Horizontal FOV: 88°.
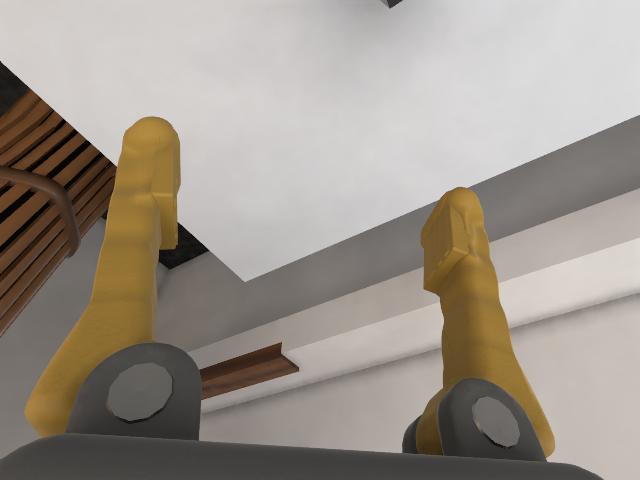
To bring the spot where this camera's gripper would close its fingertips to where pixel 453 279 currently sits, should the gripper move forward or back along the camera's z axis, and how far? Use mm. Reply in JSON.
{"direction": "back", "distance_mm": 26}

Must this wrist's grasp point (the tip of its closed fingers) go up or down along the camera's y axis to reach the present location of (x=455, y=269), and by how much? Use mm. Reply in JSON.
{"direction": "down", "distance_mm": 32}

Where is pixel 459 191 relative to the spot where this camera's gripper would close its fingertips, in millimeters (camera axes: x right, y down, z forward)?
(56, 3, -6)

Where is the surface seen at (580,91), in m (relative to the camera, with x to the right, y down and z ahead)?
(0.383, -0.218, 0.489)

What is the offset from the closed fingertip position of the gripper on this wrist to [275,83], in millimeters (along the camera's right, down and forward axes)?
(-61, -202, 342)

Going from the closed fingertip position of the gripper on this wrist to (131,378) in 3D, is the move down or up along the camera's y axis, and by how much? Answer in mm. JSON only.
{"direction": "down", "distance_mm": 44}

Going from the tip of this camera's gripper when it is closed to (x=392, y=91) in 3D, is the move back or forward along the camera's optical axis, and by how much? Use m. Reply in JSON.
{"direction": "forward", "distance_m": 0.351}

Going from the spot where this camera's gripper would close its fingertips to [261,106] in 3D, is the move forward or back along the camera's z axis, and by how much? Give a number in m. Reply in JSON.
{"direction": "forward", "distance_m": 0.363}

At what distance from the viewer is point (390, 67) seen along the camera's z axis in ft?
1.52

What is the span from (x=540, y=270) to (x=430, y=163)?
0.925 feet

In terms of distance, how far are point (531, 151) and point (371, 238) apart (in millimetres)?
631

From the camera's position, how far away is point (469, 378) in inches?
2.76

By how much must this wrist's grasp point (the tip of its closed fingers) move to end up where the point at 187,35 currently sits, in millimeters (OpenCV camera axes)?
(-171, -246, 301)

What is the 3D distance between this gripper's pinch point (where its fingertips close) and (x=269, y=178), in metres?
0.46

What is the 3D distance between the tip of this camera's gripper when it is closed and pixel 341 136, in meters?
0.42

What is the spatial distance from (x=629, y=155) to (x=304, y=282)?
0.97 metres

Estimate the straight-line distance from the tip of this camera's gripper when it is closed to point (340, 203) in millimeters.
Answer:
487

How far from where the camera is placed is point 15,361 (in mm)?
1076

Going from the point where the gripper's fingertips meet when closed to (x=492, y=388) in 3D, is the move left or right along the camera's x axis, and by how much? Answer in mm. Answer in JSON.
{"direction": "right", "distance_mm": 38}

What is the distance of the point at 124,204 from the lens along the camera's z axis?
8.5 centimetres
